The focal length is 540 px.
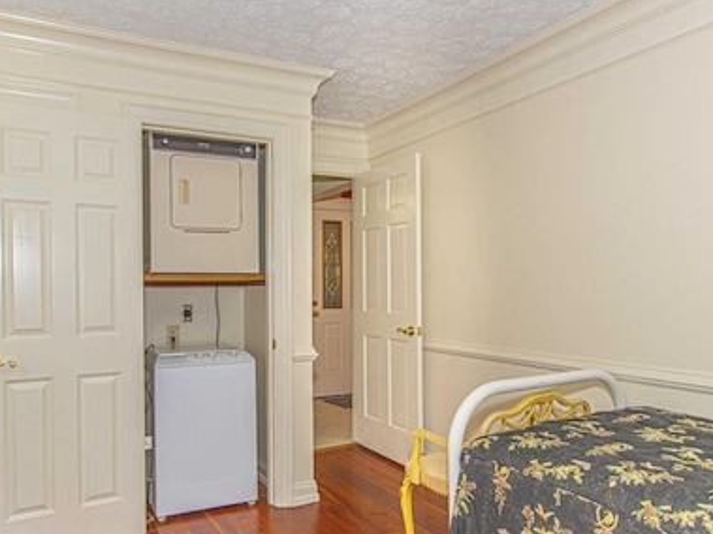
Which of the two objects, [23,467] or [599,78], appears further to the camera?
[599,78]

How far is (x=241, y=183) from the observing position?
3224 mm

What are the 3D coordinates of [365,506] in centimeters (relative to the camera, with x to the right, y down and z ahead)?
(5, 140, 307)

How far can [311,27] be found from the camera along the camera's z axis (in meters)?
2.67

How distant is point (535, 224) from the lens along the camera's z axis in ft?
9.97

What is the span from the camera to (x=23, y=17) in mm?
2421

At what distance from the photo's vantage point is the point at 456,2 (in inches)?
99.3

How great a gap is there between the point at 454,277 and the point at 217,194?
159 cm

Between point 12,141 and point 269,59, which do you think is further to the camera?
point 269,59

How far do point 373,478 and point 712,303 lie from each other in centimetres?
221

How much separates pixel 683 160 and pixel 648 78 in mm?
413

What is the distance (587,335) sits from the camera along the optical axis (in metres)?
2.73

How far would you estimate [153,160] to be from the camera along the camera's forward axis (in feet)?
9.80

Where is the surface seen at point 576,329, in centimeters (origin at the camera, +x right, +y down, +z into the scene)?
(108, 32, 279)

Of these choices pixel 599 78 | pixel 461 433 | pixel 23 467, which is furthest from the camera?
pixel 599 78

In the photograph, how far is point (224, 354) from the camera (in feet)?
10.2

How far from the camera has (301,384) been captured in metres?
3.17

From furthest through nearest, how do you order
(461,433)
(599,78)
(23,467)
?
(599,78) > (23,467) > (461,433)

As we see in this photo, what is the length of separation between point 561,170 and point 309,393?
1834 millimetres

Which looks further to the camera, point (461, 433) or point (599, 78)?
point (599, 78)

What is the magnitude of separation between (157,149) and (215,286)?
1024mm

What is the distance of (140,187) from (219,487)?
5.63 feet

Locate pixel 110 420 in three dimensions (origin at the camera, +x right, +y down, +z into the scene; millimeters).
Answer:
(-1224, 761, 2537)
